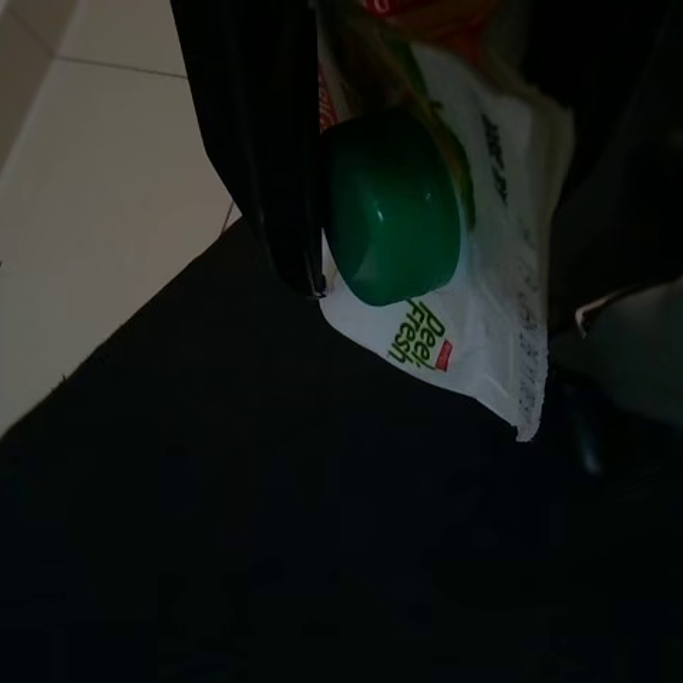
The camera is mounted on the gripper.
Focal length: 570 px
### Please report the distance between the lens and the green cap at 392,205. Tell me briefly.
Estimated at 3 inches.

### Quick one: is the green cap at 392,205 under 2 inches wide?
yes

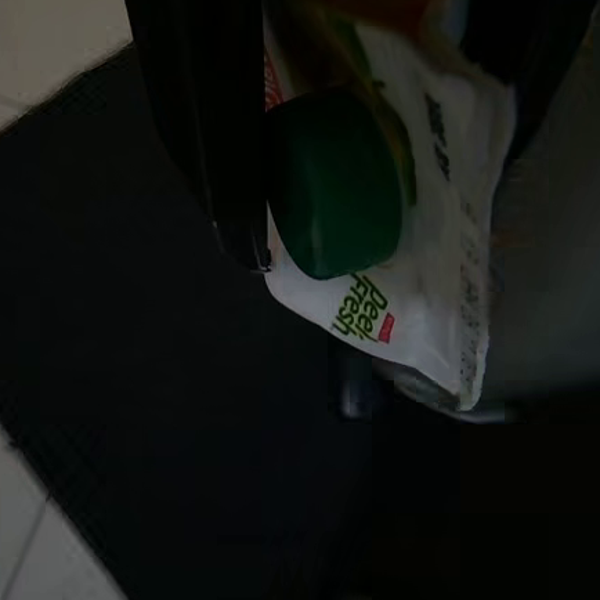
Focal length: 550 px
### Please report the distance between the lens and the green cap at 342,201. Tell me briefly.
Estimated at 3 inches.

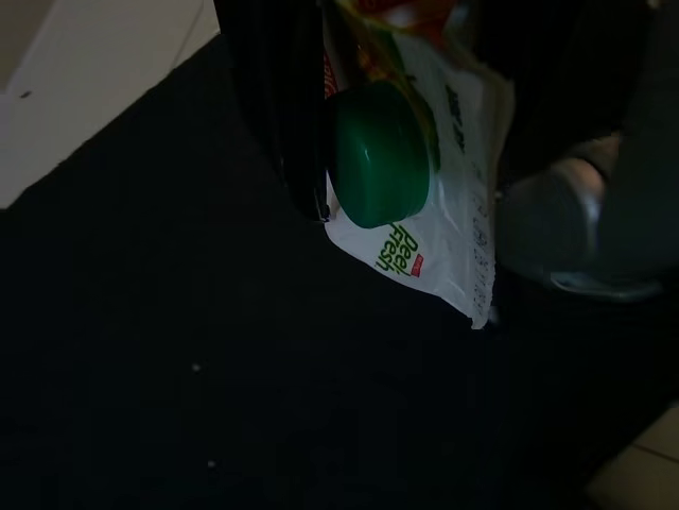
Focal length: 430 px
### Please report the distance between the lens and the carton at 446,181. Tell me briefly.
Estimated at 3 inches.

